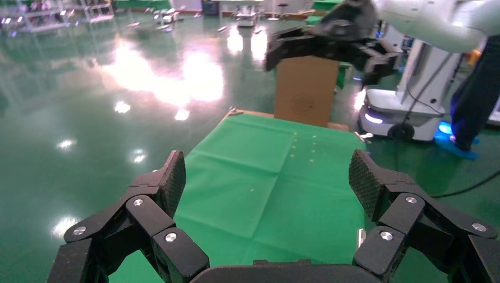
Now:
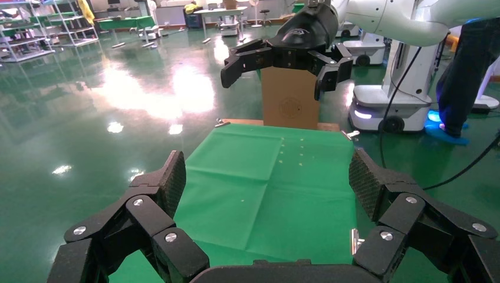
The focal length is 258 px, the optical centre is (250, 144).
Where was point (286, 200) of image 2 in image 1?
[295, 194]
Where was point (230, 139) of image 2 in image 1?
[242, 128]
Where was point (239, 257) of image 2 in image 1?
[245, 245]
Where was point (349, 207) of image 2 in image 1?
[358, 207]
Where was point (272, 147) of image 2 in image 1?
[284, 141]
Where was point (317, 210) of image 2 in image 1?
[326, 207]
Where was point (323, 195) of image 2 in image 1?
[333, 193]
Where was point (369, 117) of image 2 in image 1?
[380, 121]
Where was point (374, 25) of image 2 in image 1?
[408, 25]
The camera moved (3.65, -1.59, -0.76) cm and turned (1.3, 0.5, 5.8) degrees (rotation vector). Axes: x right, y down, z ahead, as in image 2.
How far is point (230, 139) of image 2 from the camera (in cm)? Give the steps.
In image 1: (242, 128)
Lens distortion: small
With the camera's turn undone = (242, 128) rotated by (-1.3, -0.5, -5.8) degrees = (238, 135)
Parallax in x = 238 - 230 = 8 px, too small to triangulate
Depth ≈ 104.4 cm
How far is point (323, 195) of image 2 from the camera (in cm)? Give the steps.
In image 1: (333, 193)
Lens distortion: small
With the camera's turn undone = (333, 193) rotated by (-1.3, -0.5, -5.8) degrees = (336, 190)
Parallax in x = 336 - 323 = 13 px
Pixels from centre = 336 - 250 = 86 px
Depth = (focal length × move right - pixels from centre × move ahead) / parallax = (258 × 3.65 - 86 × (-0.76)) / 13 = (941.7 - (-65.36)) / 13 = 1007.06 / 13 = 77.5 cm
